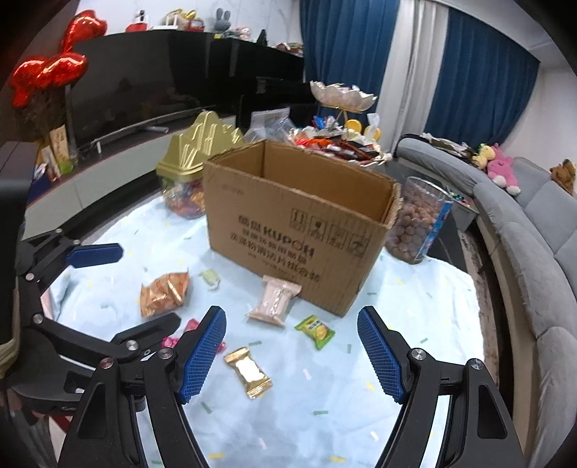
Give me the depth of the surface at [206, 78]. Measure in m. The surface at [206, 78] sits about 1.32 m away.
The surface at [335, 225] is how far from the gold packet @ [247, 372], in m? About 0.18 m, straight-line.
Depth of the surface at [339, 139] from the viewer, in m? It's about 0.57 m away.
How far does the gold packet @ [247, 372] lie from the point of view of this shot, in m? Roughly 0.21 m.
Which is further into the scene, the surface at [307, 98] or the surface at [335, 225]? That would be the surface at [307, 98].
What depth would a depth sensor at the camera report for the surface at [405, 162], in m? Roughly 1.59 m from the viewpoint.
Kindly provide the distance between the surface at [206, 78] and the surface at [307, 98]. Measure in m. Estimated: 1.19 m.
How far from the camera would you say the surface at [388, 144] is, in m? Looks like 2.15 m.
